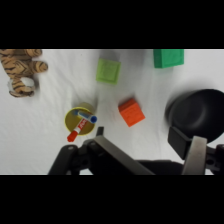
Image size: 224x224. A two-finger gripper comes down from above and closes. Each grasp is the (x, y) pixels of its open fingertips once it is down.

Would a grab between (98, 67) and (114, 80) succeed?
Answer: No

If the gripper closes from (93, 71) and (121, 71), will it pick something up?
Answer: Yes

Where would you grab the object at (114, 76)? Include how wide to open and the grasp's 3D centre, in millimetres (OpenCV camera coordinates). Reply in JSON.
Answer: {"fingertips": [[93, 68], [121, 74]], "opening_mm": 77, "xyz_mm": [-13, -115, 331]}

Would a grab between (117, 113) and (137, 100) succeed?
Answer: Yes

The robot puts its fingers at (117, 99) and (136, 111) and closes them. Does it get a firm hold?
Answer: No

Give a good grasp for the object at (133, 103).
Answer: [[119, 118], [141, 105]]

